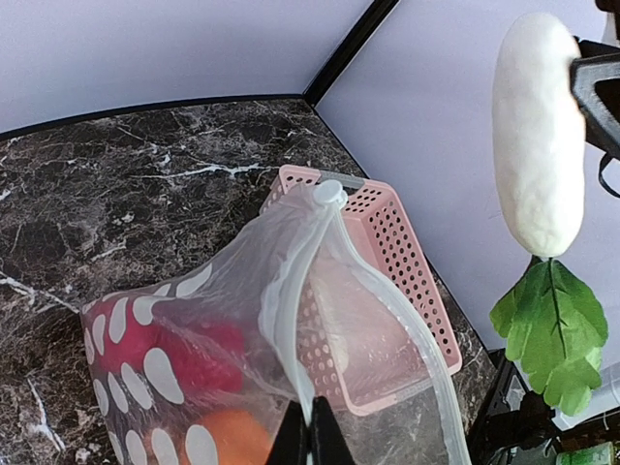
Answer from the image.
In this image, the depth of the spot at pixel (326, 35) is roughly 22.9 in.
As for the spot at pixel (235, 70) and the spot at pixel (71, 100), the farther away is the spot at pixel (235, 70).
The spot at pixel (143, 254) lies at roughly 13.2 in from the camera.
Of the spot at pixel (476, 336) and the spot at pixel (573, 108), the camera is closer to the spot at pixel (573, 108).
The spot at pixel (537, 408) appears at a camera distance of 14.3 in.
The distance separating the spot at pixel (573, 108) and the spot at pixel (143, 254) is roughly 15.0 in.
